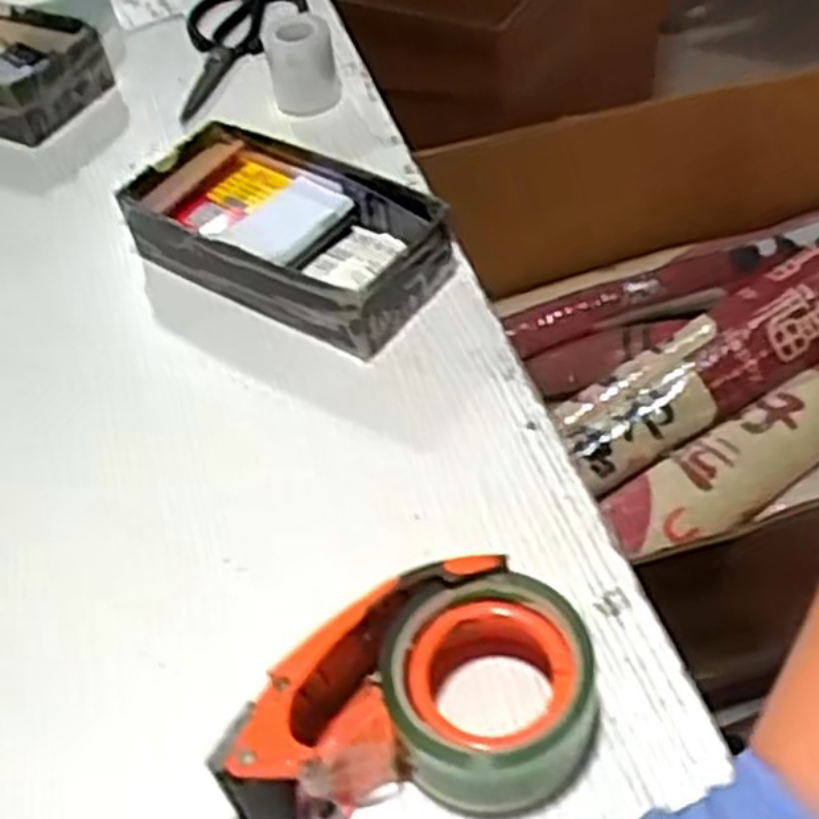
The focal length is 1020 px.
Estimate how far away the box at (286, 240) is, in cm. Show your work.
Endpoints: (148, 165), (433, 295)
True size: about 21.4 cm
Apparent size = sqrt((433 - 148)^2 + (295 - 165)^2) = 313 px
Depth = focal length * true size / apparent size = 1020 * 21.4 / 313 = 69.7 cm
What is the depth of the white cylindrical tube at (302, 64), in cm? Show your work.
Endpoints: (292, 14), (313, 116)
True size: about 8.5 cm
Apparent size = sqrt((313 - 292)^2 + (116 - 14)^2) = 104 px
Depth = focal length * true size / apparent size = 1020 * 8.5 / 104 = 83.4 cm
